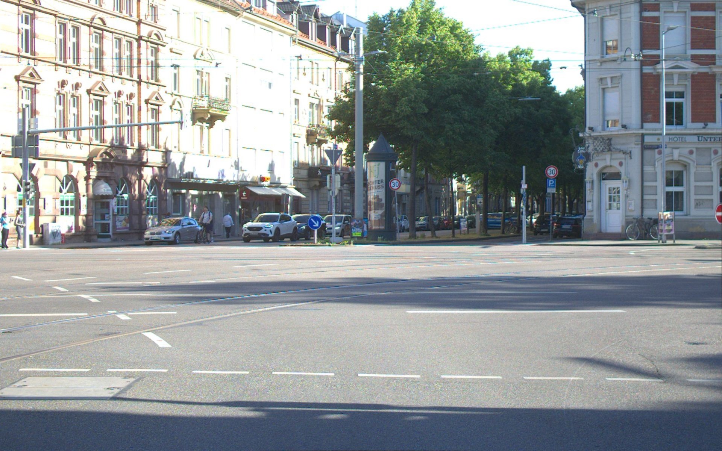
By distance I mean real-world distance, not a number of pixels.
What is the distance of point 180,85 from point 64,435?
70167 millimetres

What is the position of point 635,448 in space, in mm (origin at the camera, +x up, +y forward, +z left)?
(-1407, 8016, -1723)

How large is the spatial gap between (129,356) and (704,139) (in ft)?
161

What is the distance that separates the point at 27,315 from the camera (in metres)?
16.2

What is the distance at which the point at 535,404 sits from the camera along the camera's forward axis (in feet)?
31.6

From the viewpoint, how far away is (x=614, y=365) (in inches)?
469

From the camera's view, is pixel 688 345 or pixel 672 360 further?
pixel 688 345

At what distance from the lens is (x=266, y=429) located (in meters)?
8.42

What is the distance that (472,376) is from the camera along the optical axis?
11.1m

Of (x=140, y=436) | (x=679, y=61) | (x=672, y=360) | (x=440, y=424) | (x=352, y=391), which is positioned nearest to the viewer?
(x=140, y=436)

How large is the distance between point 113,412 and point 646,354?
19.9ft

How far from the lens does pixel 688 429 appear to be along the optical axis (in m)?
8.67

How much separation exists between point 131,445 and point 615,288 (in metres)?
14.9

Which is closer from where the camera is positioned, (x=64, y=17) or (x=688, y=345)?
(x=688, y=345)

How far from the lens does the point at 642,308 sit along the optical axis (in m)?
17.8

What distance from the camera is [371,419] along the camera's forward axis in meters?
8.89

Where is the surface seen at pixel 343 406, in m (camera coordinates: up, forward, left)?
(-1.33, 9.32, 0.11)

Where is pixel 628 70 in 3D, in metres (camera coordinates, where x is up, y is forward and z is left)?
(6.77, 58.39, -12.23)

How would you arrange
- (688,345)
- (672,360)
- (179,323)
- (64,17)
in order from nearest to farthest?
(672,360), (688,345), (179,323), (64,17)

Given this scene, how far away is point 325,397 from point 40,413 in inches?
83.9

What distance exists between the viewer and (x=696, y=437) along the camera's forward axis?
27.8 ft

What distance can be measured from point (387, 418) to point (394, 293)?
430 inches

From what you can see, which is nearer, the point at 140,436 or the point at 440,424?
the point at 140,436
